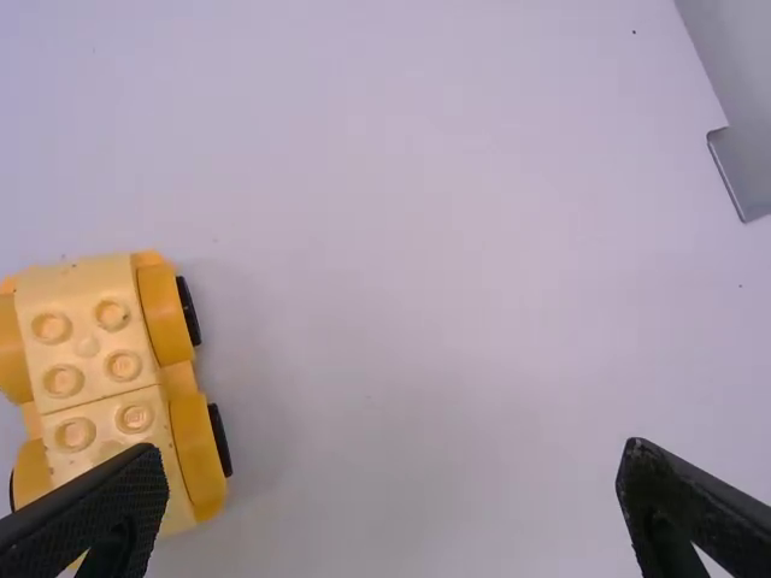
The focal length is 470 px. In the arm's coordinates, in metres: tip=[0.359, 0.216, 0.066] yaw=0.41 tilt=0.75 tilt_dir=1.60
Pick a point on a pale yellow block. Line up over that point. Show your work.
Pale yellow block: pixel (78, 310)
Going straight down, the gripper lands at: (305, 438)
Error right in the picture ≈ -0.076 m
Error up in the picture ≈ 0.039 m
Picture right, in the arm's axes = (cos(yaw), sin(yaw)) = (cos(0.41), sin(0.41)) = (0.917, 0.399)
Picture up, in the arm's axes = (-sin(yaw), cos(yaw)) = (-0.399, 0.917)
Move = error right × picture right + error up × picture up = -0.076 × (0.917, 0.399) + 0.039 × (-0.399, 0.917) = (-0.085, 0.005) m
Goal = tip + move = (0.359, 0.216) + (-0.085, 0.005) = (0.274, 0.221) m
Distance to move = √((-0.085)² + 0.005²) = 0.085 m
Lined up already (within 0.02 m)? 0.085 ≥ 0.02, so no
